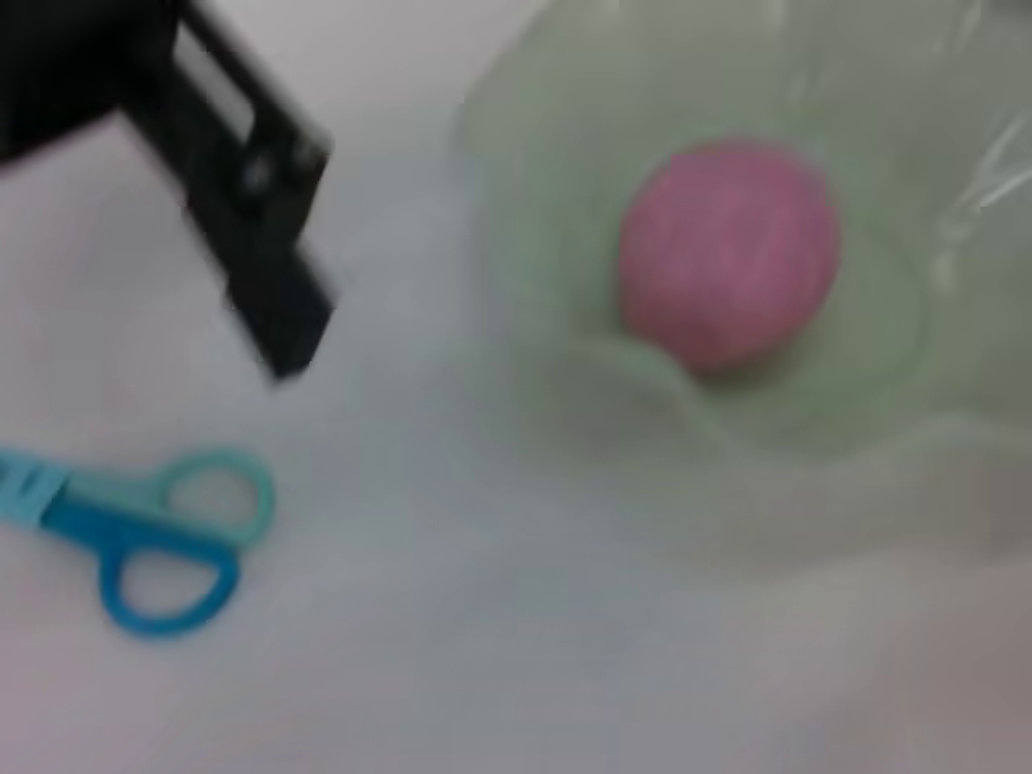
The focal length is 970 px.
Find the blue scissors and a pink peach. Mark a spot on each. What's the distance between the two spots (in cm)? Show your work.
Blue scissors: pixel (155, 542), depth ≈ 25.8 cm
Pink peach: pixel (729, 252), depth ≈ 26.1 cm
Offset across the image ≈ 17.0 cm
Depth offset = 26.1 − 25.8 = 0.3 cm
Distance = √(offset across the image² + depth offset²) = √(17.0² + 0.3²) = 17.0 cm
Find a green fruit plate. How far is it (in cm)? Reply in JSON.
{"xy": [869, 405], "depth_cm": 29.9}
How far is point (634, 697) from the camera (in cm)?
24.3
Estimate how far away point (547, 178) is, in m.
0.307
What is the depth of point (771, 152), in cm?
27.3
